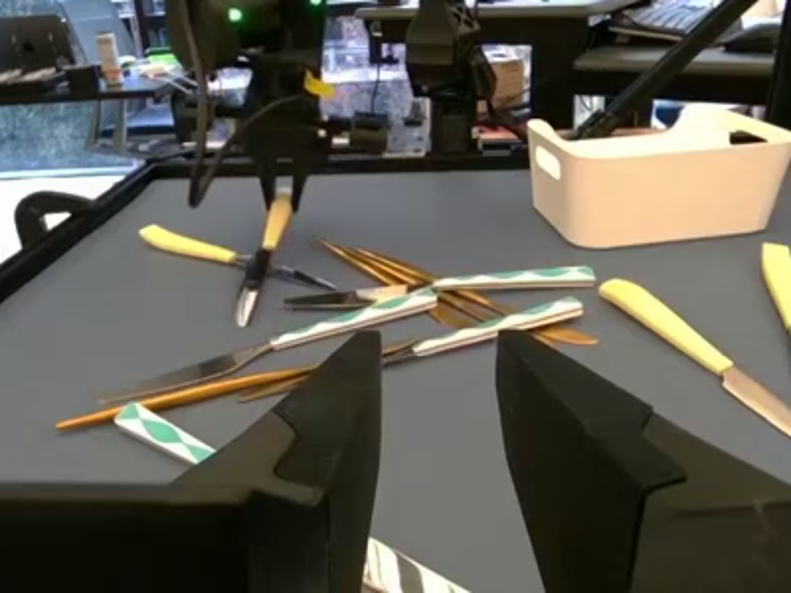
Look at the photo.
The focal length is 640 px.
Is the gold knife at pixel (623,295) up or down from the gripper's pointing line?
Down
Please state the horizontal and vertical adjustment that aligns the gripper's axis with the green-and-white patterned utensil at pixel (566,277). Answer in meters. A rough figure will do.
Right: 0.13 m, then down: 0.13 m
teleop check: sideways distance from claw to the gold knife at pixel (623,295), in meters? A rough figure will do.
Right: 0.15 m
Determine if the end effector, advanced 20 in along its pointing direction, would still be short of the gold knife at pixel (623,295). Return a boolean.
False
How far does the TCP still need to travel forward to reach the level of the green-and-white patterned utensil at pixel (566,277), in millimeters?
335 mm
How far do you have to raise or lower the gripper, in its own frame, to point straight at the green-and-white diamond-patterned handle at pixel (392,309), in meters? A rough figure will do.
Down: 0.14 m
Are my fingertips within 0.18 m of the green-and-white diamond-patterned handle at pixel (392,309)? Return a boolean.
False
